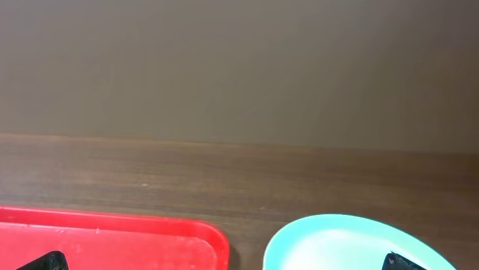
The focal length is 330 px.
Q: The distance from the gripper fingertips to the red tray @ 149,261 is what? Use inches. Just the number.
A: 10.9
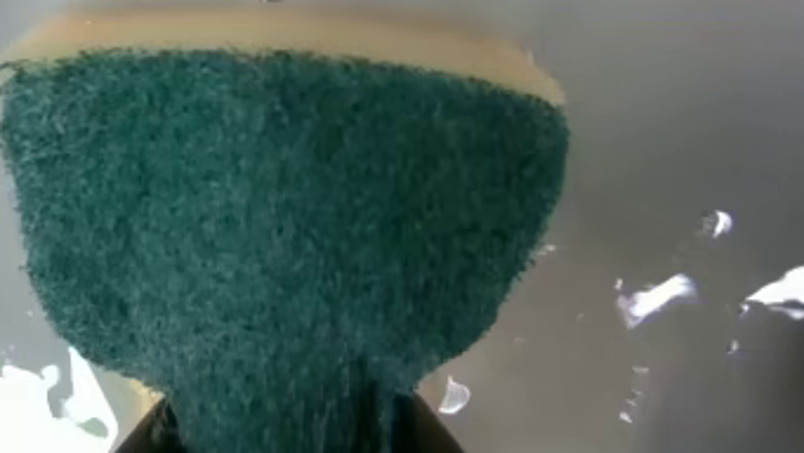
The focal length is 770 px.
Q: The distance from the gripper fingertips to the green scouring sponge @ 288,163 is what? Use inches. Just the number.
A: 1.6
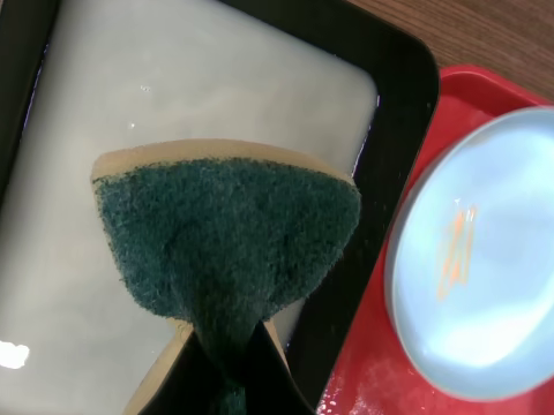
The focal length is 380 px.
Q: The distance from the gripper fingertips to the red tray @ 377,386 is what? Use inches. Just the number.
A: 8.0
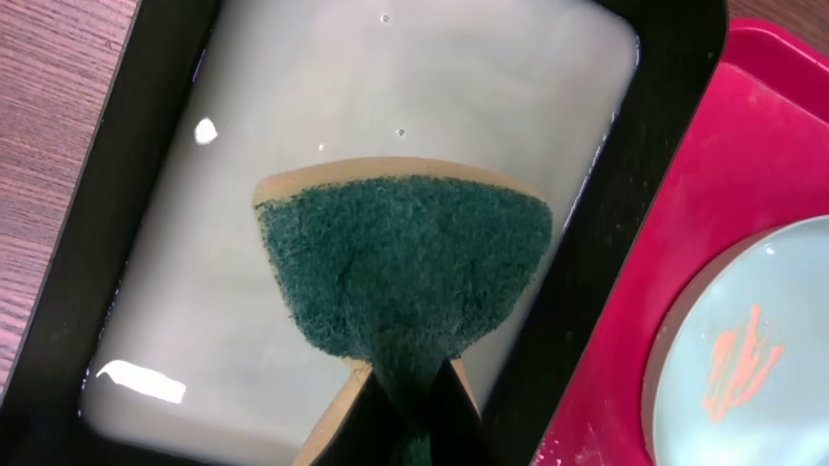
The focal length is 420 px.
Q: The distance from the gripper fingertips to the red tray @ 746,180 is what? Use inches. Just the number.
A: 8.6
